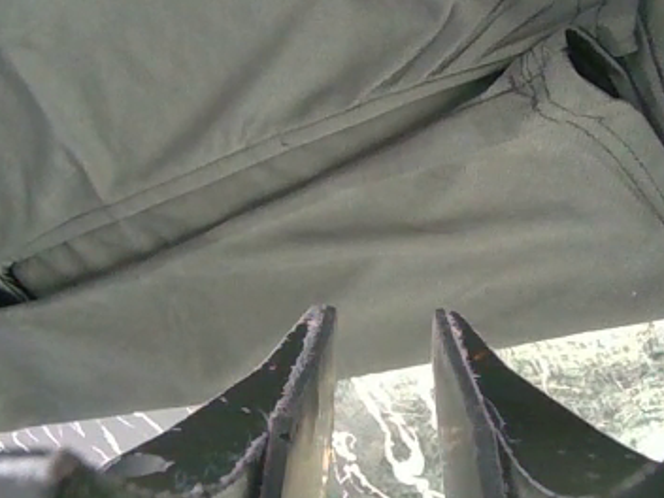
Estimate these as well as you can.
Taking the spot at pixel column 559, row 225 as the closer one, how much farther is the spot at pixel column 249, row 108? Measure in inches. Answer in a sentence. With the spot at pixel column 559, row 225 set to zero depth, the spot at pixel column 249, row 108 sits at 1.6 inches.
Estimate the camera's range to the spot at pixel column 357, row 351. Measure in inches. Answer in a sentence. The spot at pixel column 357, row 351 appears at a camera distance of 14.0 inches.
Need depth of the spot at pixel column 219, row 329 from the camera. Measure in inches. Answer in a sentence. The spot at pixel column 219, row 329 lies at roughly 15.4 inches from the camera.
Tell me the distance from the viewpoint to the spot at pixel column 408, row 495. Measure in inches. Answer in a sentence. Looking through the camera, the spot at pixel column 408, row 495 is about 15.5 inches away.
am i right that the spot at pixel column 470, row 466 is further from camera than the spot at pixel column 268, row 244
Write 1 for yes and 0 for no. 0
Taking depth into account, what's the distance between the spot at pixel column 249, row 108 and the spot at pixel column 357, row 351? Measure in inches. Answer in a sentence. A string stretched from the spot at pixel column 249, row 108 to the spot at pixel column 357, row 351 would measure 4.9 inches.
Please determine how far apart the spot at pixel column 219, row 329 and the spot at pixel column 559, row 225 are. Measure in inches. Answer in a sentence. The spot at pixel column 219, row 329 and the spot at pixel column 559, row 225 sit about 7.7 inches from each other.
